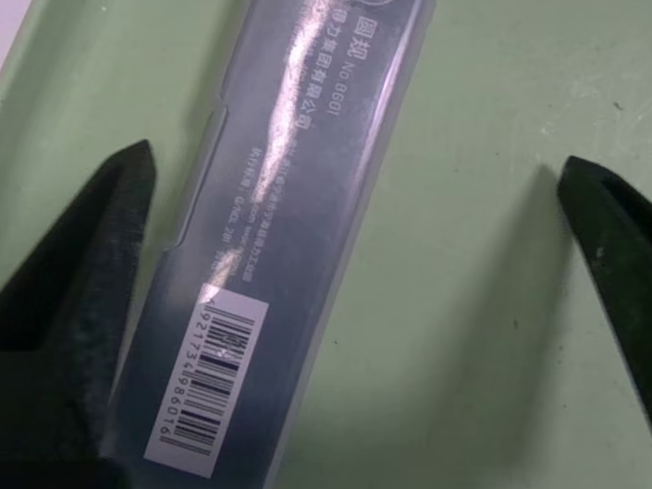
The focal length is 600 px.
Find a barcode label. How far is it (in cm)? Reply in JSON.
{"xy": [203, 385], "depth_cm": 11.2}
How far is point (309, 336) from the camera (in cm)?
11.5
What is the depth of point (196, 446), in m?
0.11
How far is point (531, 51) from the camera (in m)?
0.13
